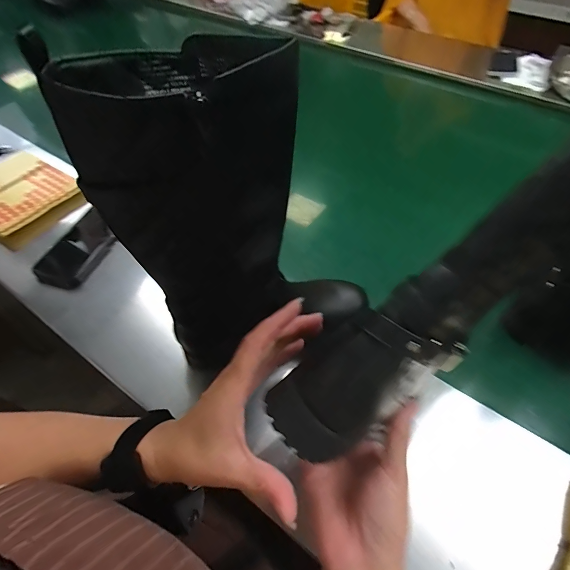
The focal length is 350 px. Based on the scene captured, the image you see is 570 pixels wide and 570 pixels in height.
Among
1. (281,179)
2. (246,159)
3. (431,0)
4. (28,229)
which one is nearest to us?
(246,159)

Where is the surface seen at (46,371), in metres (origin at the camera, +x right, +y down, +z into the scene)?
(-0.821, 0.298, 1.208)

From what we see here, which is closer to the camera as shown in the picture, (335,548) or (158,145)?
(158,145)

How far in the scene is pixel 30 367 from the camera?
45.56 inches

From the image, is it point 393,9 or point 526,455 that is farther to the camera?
point 393,9

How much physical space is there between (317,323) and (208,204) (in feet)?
0.426

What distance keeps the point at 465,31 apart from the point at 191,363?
4.845 ft

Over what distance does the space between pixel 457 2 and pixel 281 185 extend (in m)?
1.404

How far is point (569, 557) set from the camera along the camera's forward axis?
1.068 feet

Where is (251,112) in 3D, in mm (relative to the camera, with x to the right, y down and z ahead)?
(-22, -110, 224)

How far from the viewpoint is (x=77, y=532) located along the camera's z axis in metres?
0.208

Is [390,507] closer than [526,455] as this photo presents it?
Yes

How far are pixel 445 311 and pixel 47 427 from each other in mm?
354

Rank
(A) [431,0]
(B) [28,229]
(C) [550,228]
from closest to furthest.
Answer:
1. (C) [550,228]
2. (B) [28,229]
3. (A) [431,0]

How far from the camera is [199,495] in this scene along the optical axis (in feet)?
0.990

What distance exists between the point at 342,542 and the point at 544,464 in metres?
0.590

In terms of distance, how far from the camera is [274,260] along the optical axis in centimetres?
36.1

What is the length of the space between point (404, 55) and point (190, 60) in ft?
5.473

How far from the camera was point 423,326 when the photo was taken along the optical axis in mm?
222

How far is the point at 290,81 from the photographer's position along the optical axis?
0.241 meters

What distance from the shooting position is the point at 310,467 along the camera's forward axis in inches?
11.25

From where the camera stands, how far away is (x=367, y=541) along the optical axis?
0.790 ft

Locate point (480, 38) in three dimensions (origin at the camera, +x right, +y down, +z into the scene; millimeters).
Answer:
(695, -874, 1247)
